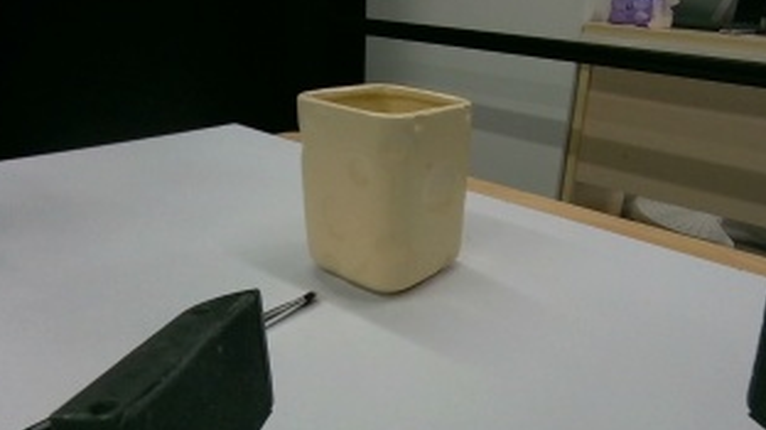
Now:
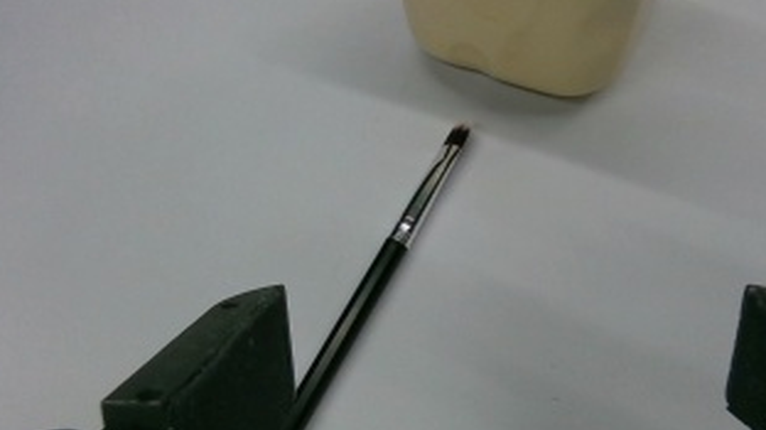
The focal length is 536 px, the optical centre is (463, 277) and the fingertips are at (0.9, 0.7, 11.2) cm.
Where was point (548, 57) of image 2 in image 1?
[366, 261]
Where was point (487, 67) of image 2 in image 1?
[340, 270]
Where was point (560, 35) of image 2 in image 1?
[370, 247]
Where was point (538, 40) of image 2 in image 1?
[361, 250]
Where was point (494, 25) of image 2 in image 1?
[340, 241]
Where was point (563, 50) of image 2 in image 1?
[374, 257]
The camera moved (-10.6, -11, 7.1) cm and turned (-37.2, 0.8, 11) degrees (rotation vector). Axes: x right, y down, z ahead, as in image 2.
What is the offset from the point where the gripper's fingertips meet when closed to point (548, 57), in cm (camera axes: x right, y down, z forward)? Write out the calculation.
Same point in image 1: (366, 261)
Lens distortion: small
Corrected for the turn = (366, 261) rotated by (37.2, -0.8, -11) degrees = (289, -124)
Shift in x = 289 - 548 = -259 px
Pixels from centre = 289 - 463 = -174 px
Depth = (focal length * move right - pixels from centre * move ahead) / shift = (536 * (-10.6) - (-174) * 7.1) / (-259) = (-5681.6 - (-1235.4)) / (-259) = -4446.2 / (-259) = 17.2 cm
Right of the camera = (x - centre x) * depth / focal length = (548 - 463) * 17.2 / 536 = 2.7 cm
Down from the camera = (y - centre y) * depth / focal length = (57 - 277) * 17.2 / 536 = -7.1 cm
From the fingertips = (right, down, depth) - fingertips = (2.7, -7.1, 17.2) - (0.9, 0.7, 11.2) = (1.8, -7.8, 6.0) cm
If I closed now, would that point be between the fingertips? no
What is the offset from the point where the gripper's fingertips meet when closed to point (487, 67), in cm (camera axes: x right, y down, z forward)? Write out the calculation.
Same point in image 1: (340, 270)
Lens distortion: small
Corrected for the turn = (340, 270) rotated by (37.2, -0.8, -11) degrees = (262, -103)
Shift in x = 262 - 487 = -225 px
Pixels from centre = 262 - 463 = -201 px
Depth = (focal length * move right - pixels from centre * move ahead) / shift = (536 * (-10.6) - (-201) * 7.1) / (-225) = (-5681.6 - (-1427.1)) / (-225) = -4254.5 / (-225) = 18.9 cm
Right of the camera = (x - centre x) * depth / focal length = (487 - 463) * 18.9 / 536 = 0.8 cm
Down from the camera = (y - centre y) * depth / focal length = (67 - 277) * 18.9 / 536 = -7.4 cm
From the fingertips = (right, down, depth) - fingertips = (0.8, -7.4, 18.9) - (0.9, 0.7, 11.2) = (-0.1, -8.1, 7.7) cm
If I closed now, would that point be between the fingertips? no
